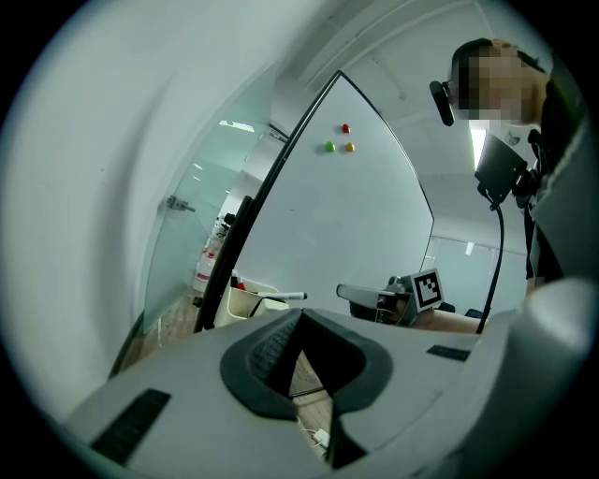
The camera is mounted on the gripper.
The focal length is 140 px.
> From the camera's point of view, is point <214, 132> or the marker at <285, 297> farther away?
point <214, 132>
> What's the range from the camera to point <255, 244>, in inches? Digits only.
11.8
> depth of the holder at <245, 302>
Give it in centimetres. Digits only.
25.0
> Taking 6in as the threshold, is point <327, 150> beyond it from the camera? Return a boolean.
true
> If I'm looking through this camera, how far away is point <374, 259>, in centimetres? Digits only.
51.0
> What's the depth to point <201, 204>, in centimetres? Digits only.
101.3
